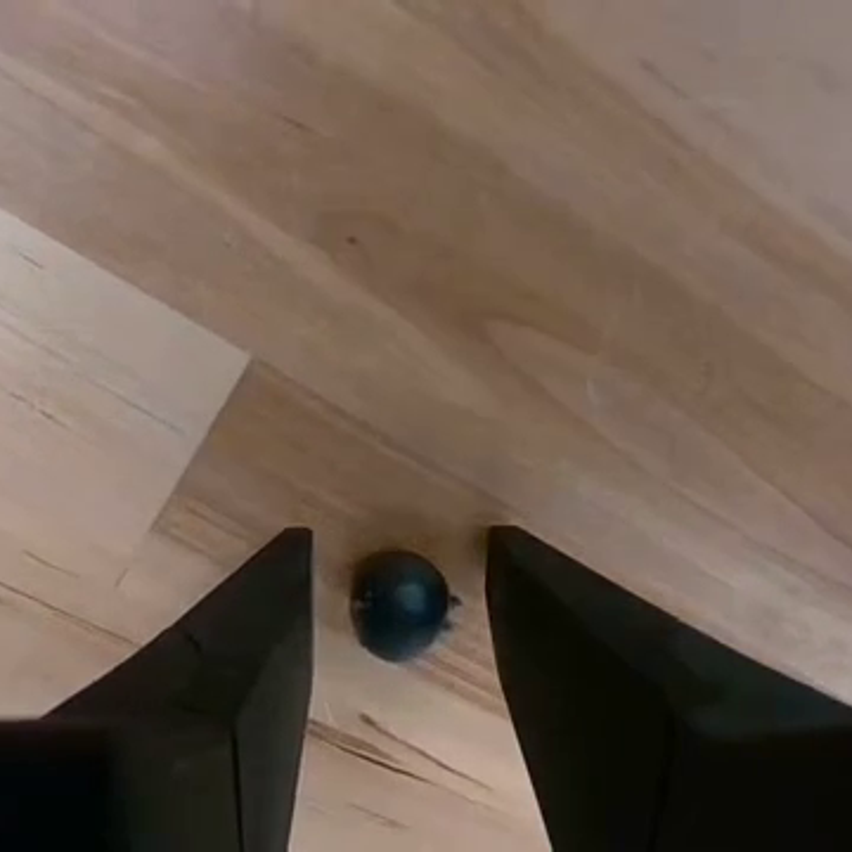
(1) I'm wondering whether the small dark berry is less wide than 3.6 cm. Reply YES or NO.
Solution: YES.
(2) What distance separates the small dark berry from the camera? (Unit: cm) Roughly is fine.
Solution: 11
